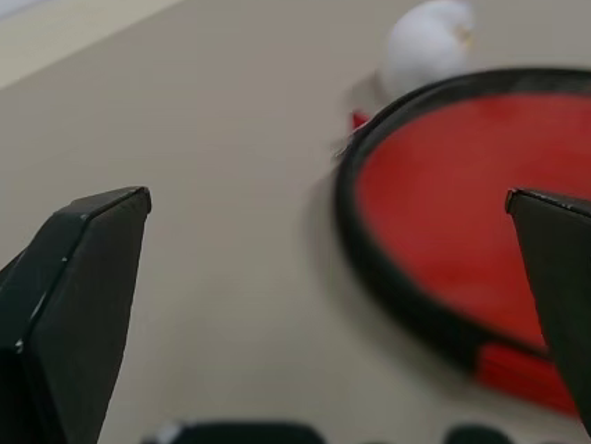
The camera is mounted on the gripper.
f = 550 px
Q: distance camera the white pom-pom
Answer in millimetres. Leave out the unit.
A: 293
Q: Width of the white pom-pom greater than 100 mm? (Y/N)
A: N
